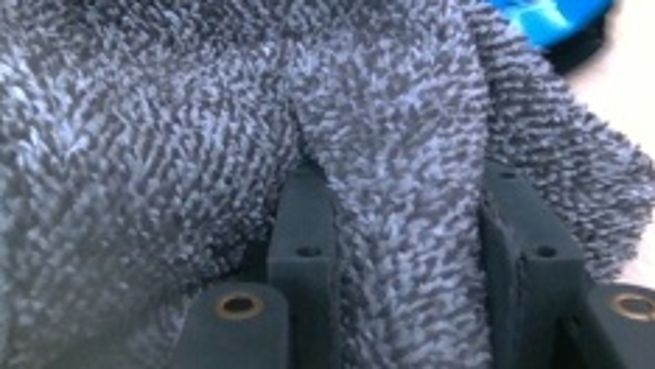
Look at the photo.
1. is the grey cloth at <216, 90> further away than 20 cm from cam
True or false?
false
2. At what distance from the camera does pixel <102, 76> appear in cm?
7.4 cm
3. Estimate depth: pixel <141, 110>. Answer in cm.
7.4 cm
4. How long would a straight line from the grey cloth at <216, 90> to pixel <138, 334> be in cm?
3.2 cm
